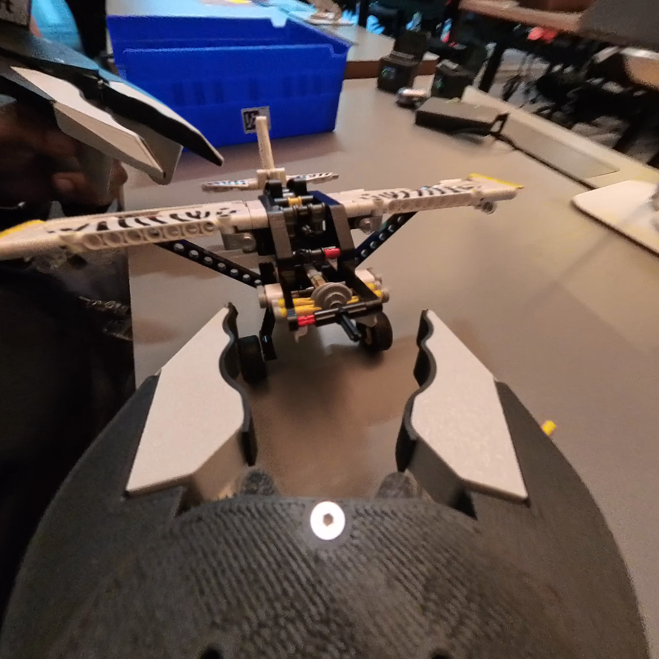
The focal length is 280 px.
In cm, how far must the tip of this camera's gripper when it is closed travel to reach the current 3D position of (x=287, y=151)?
35.6

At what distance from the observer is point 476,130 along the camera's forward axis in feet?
1.499

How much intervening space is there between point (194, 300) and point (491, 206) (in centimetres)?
23.0

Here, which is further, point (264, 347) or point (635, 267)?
point (635, 267)

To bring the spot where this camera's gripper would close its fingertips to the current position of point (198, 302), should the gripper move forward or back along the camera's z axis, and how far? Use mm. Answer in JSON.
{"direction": "forward", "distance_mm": 76}

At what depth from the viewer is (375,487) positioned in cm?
15.7

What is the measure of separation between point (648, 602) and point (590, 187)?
1.585ft

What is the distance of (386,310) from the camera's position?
0.237m

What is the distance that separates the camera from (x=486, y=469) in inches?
2.44

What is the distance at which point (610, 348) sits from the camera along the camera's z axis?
0.226 metres

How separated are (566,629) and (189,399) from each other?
8.6 cm

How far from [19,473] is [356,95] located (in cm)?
75.3

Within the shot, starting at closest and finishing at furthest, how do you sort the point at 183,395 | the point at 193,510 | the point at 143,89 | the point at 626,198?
the point at 193,510 < the point at 183,395 < the point at 143,89 < the point at 626,198

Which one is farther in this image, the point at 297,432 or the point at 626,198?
the point at 626,198

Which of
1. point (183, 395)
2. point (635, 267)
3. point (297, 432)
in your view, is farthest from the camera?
point (635, 267)

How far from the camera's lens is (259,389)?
188 millimetres

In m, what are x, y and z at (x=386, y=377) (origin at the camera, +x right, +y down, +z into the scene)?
(0.041, 0.035, 0.199)

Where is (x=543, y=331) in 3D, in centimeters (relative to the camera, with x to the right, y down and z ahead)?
(18.1, 0.2, 23.3)

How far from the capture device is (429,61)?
0.700 metres

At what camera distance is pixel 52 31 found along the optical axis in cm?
173.1

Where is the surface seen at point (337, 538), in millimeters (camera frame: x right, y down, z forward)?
(1, 37, 49)

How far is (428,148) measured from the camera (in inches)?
17.43

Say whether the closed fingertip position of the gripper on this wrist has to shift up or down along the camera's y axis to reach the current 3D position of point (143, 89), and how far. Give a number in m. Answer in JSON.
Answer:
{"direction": "up", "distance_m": 0.262}

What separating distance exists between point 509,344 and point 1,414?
0.350 m

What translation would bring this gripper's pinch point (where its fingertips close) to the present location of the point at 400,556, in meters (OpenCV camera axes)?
(0.012, 0.052, -0.107)

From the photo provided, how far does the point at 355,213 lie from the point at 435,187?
65mm

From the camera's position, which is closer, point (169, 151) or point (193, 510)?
point (193, 510)
